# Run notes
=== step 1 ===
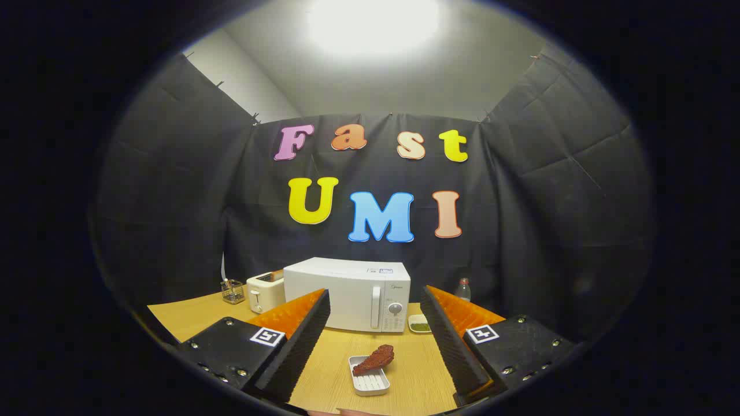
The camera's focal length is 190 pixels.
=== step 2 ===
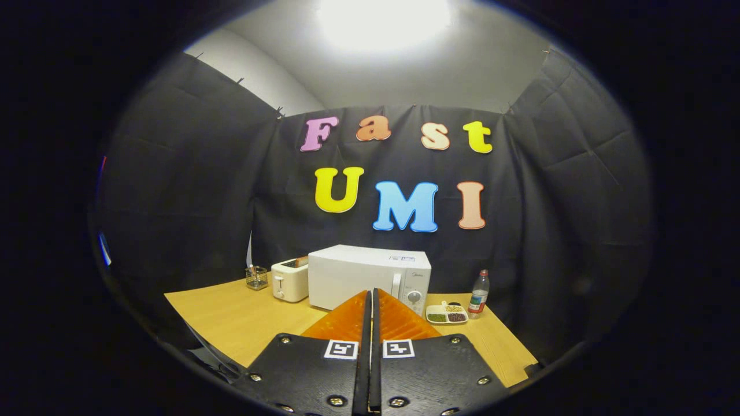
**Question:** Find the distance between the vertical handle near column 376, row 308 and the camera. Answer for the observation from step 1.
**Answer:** The distance from the camera to the vertical handle near column 376, row 308 is 48.6 centimetres.

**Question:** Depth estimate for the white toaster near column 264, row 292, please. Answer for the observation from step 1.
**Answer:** The camera is separated from the white toaster near column 264, row 292 by 51.6 centimetres.

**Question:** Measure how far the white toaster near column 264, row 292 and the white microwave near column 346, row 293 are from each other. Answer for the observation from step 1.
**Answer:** The distance from the white toaster near column 264, row 292 to the white microwave near column 346, row 293 is 29.7 centimetres.

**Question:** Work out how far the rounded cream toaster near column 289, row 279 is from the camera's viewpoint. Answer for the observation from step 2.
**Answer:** The rounded cream toaster near column 289, row 279 appears at a camera distance of 59.5 centimetres.

